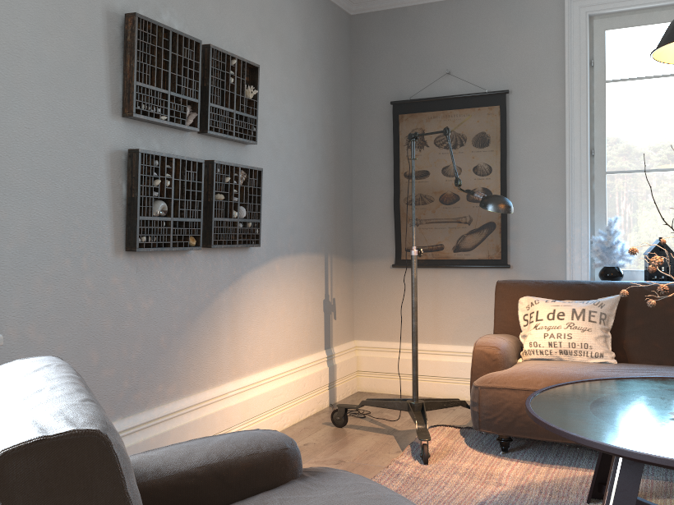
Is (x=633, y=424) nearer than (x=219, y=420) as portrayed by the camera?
Yes

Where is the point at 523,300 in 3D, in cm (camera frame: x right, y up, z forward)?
(102, -27, 403)

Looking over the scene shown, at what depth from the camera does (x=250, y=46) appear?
12.6 ft

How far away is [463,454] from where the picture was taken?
11.5 ft

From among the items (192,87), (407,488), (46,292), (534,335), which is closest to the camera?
(46,292)

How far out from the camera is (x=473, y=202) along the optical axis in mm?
4786

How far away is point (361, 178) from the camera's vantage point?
5.14 m

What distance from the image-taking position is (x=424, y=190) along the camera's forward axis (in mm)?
4917

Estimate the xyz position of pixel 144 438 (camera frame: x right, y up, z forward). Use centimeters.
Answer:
(-80, -77, 298)

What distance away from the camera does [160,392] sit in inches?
123

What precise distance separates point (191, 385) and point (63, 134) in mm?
1321

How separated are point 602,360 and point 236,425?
1.87 metres

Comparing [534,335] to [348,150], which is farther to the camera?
[348,150]

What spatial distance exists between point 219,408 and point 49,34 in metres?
1.86

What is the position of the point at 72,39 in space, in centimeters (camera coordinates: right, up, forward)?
(-98, 79, 266)

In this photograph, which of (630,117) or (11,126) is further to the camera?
(630,117)

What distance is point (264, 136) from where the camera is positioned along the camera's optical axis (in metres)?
3.99

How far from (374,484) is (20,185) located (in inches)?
60.5

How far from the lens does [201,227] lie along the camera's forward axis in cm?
332

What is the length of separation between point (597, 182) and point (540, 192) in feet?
1.10

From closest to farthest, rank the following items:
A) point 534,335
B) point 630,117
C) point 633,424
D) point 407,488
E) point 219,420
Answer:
point 633,424 → point 407,488 → point 219,420 → point 534,335 → point 630,117

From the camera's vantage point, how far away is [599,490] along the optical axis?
2927 mm

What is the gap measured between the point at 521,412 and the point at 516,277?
1473mm
